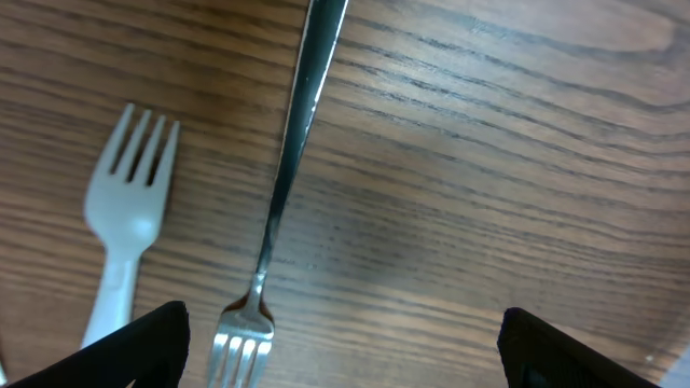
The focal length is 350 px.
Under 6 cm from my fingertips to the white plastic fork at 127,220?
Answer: No
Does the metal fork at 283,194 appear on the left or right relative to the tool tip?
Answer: To bring the tool in line with the metal fork at 283,194, nudge it left.
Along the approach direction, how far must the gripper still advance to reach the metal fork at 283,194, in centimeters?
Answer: Only counting the approach direction, the metal fork at 283,194 is forward of the fingertip plane by 4.8 cm.
